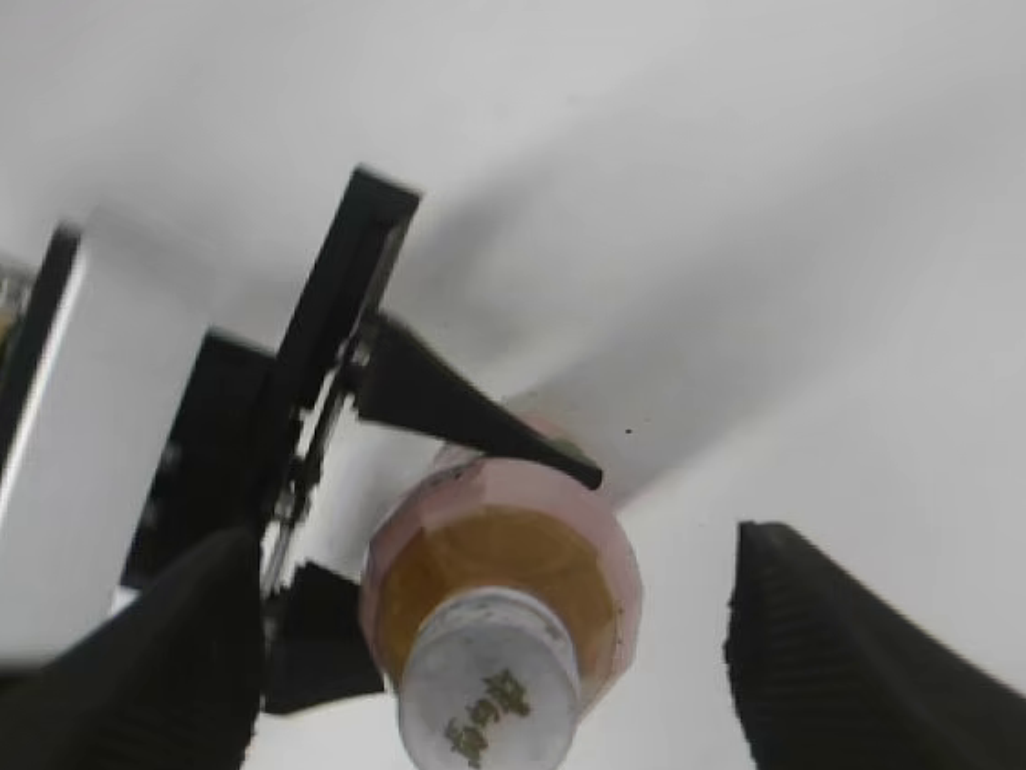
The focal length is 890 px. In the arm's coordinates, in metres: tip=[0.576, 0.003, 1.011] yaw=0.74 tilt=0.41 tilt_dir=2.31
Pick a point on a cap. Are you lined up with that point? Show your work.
Cap: pixel (487, 714)
Spot straight below the gripper: (499, 535)
Gap right in the picture ≈ -0.002 m
Gap up in the picture ≈ -0.020 m
Picture right, in the arm's axes = (cos(yaw), sin(yaw)) = (cos(0.74), sin(0.74)) = (0.738, 0.674)
Picture up, in the arm's axes = (-sin(yaw), cos(yaw)) = (-0.674, 0.738)
Move = gap right × picture right + gap up × picture up = -0.002 × (0.738, 0.674) + (-0.020) × (-0.674, 0.738) = (0.012, -0.016) m
Target = tip + move = (0.576, 0.003) + (0.012, -0.016) = (0.588, -0.013) m
Length of the move = √(0.012² + (-0.016)²) = 0.02000 m
Lined up (within 0.02 m)? 0.02000 ≥ 0.02, so no
